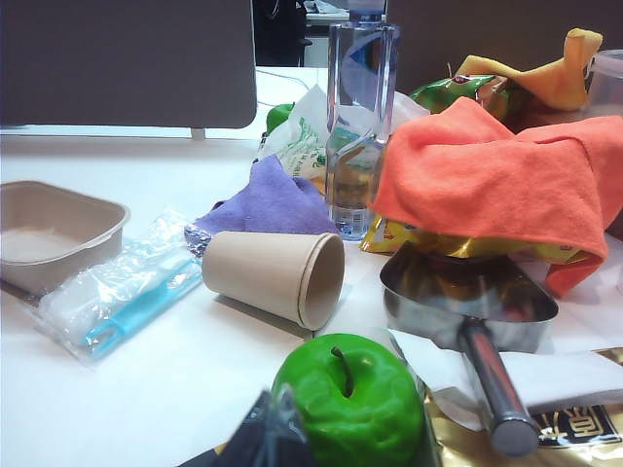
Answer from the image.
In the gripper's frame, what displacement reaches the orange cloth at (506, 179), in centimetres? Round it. Right by 15cm, down by 3cm, forward by 26cm
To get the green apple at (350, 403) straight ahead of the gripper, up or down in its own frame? Down
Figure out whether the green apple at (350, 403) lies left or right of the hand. Right
